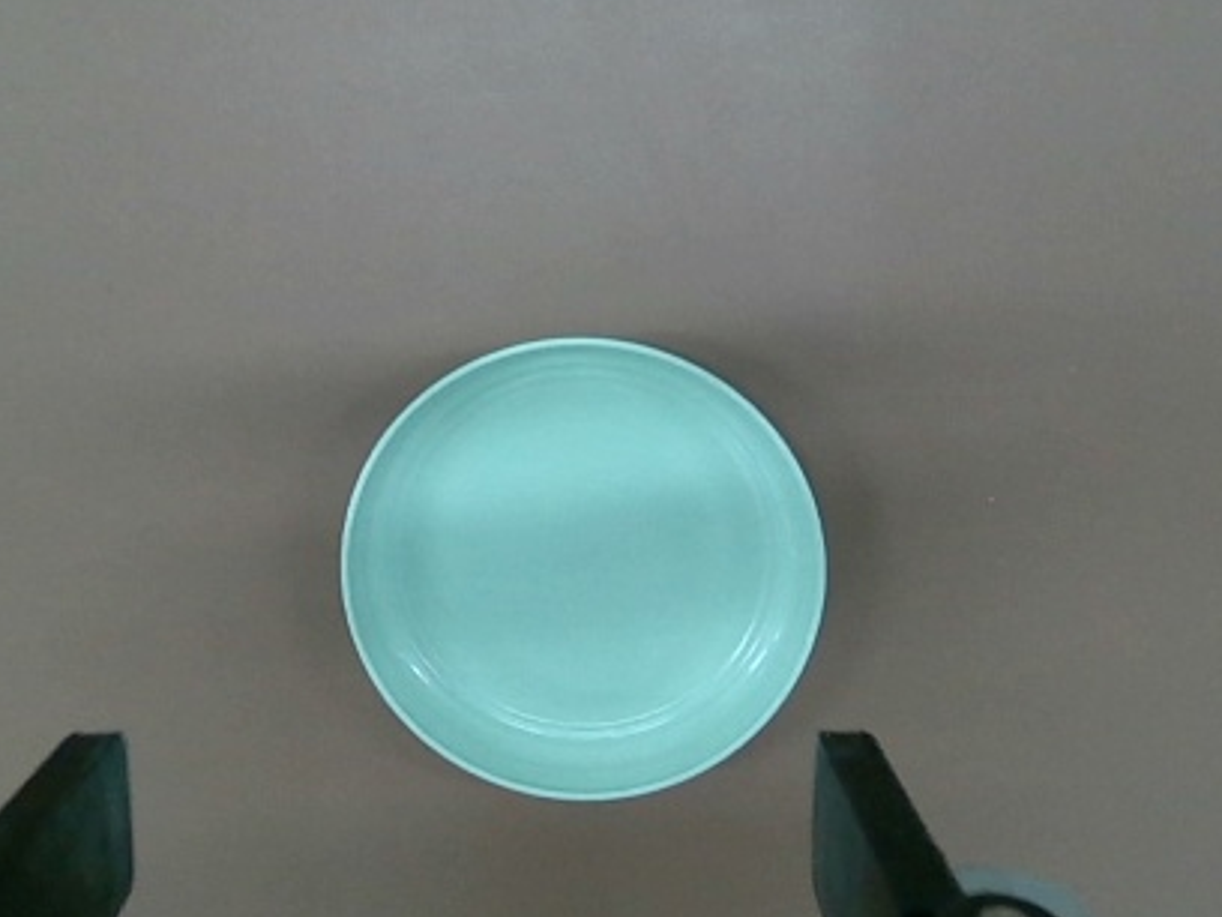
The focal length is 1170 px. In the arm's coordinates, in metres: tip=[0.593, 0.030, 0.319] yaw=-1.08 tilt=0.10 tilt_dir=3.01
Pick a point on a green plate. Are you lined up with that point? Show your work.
Green plate: at (582, 567)
Going straight down, the gripper lands at: (566, 348)
Gap right in the image ≈ 0.005 m
Gap up in the image ≈ -0.098 m
Image right, in the arm's axes = (cos(yaw), sin(yaw)) = (cos(-1.08), sin(-1.08)) = (0.471, -0.882)
Image up, in the arm's axes = (-sin(yaw), cos(yaw)) = (0.882, 0.471)
Move = gap right × image right + gap up × image up = 0.005 × (0.471, -0.882) + (-0.098) × (0.882, 0.471) = (-0.084, -0.051) m
Goal = tip + move = (0.593, 0.030) + (-0.084, -0.051) = (0.509, -0.021) m
Length of the move = √((-0.084)² + (-0.051)²) = 0.098 m
Lined up (within 0.02 m)? 0.098 ≥ 0.02, so no
